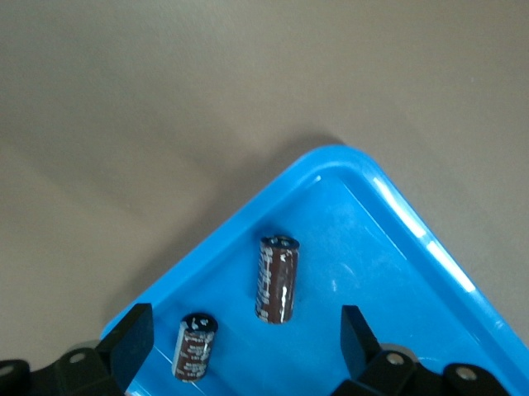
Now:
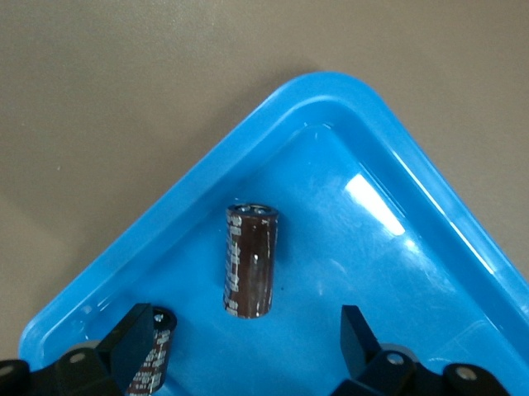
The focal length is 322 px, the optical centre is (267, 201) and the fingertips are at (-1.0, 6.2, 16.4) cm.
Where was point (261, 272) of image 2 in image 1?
[286, 289]
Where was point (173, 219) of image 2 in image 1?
[221, 249]
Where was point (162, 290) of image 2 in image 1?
[206, 301]
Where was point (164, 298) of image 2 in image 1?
[207, 307]
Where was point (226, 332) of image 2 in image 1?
[257, 334]
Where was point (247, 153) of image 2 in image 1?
[277, 202]
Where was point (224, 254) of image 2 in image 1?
[256, 274]
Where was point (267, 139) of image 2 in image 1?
[293, 192]
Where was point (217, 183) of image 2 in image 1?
[254, 224]
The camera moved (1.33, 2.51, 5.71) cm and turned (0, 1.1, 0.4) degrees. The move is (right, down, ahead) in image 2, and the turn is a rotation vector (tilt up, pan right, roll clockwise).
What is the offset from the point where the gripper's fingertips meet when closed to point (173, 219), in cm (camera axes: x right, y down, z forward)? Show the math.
Match in image 1: (221, 249)
Lens distortion: small
Without the rotation = (221, 249) rotated by (0, -1.1, -0.4) degrees = (215, 249)
Parallax in x = 215 - 173 = 42 px
Pixels from centre = 215 - 267 = -52 px
Depth = (focal length * move right - pixels from centre * move ahead) / parallax = (322 * 1.33 - (-52) * 5.71) / 42 = (428.26 - (-296.92)) / 42 = 725.18 / 42 = 17.3 cm
Right of the camera = (x - centre x) * depth / focal length = (173 - 267) * 17.3 / 322 = -5.1 cm
Down from the camera = (y - centre y) * depth / focal length = (219 - 201) * 17.3 / 322 = 1.0 cm
From the fingertips = (right, down, depth) - fingertips = (-5.1, 1.0, 17.3) - (-1.0, 6.2, 16.4) = (-4.1, -5.2, 0.9) cm
Would closing now pinch that exact spot? no
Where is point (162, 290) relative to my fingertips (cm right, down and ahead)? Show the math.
Match in image 1: (206, 301)
Lens distortion: small
Without the rotation = (206, 301) rotated by (0, -1.1, -0.4) degrees = (200, 302)
Parallax in x = 200 - 162 = 38 px
Pixels from centre = 200 - 267 = -67 px
Depth = (focal length * move right - pixels from centre * move ahead) / parallax = (322 * 1.33 - (-67) * 5.71) / 38 = (428.26 - (-382.57)) / 38 = 810.83 / 38 = 21.3 cm
Right of the camera = (x - centre x) * depth / focal length = (162 - 267) * 21.3 / 322 = -6.9 cm
Down from the camera = (y - centre y) * depth / focal length = (290 - 201) * 21.3 / 322 = 5.9 cm
From the fingertips = (right, down, depth) - fingertips = (-6.9, 5.9, 21.3) - (-1.0, 6.2, 16.4) = (-5.9, -0.3, 4.9) cm
Would closing now pinch that exact spot? no
